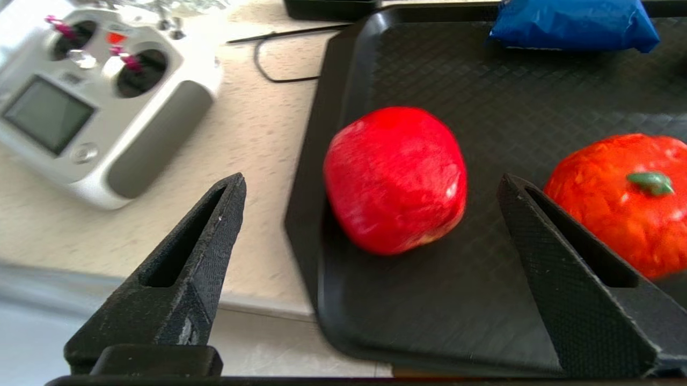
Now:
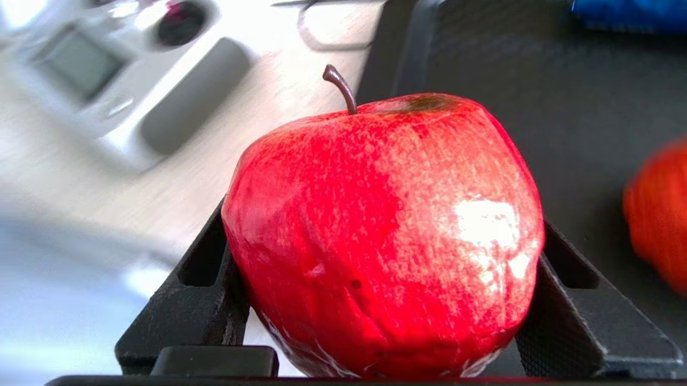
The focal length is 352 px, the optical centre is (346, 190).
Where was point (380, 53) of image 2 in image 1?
[327, 86]
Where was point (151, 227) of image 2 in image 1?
[129, 263]
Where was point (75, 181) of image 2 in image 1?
[51, 226]
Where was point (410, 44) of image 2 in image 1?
[354, 75]
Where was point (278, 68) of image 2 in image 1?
[238, 102]
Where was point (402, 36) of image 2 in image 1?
[346, 68]
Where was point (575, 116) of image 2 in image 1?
[501, 128]
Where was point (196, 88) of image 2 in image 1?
[162, 130]
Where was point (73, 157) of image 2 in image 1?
[47, 203]
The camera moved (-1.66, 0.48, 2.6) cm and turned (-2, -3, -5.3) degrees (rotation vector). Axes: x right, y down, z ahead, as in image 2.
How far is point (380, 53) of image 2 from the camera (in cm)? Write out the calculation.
In image 1: (327, 86)
Lens distortion: small
Corrected for the turn = (327, 86) rotated by (2, 3, 5.3) degrees = (356, 72)
Shift in x = 356 - 380 = -24 px
Pixels from centre = 356 - 346 = 10 px
Depth = (focal length × move right - pixels from centre × move ahead) / shift = (352 × (-1.66) - 10 × 2.6) / (-24) = (-584.32 - 26) / (-24) = -610.32 / (-24) = 25.4 cm
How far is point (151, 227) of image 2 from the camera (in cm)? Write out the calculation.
In image 1: (129, 263)
Lens distortion: small
Corrected for the turn = (129, 263) rotated by (2, 3, 5.3) degrees = (150, 230)
Shift in y = 230 - 227 = 3 px, too small to triangulate
Depth by eye ≈ 25.7 cm
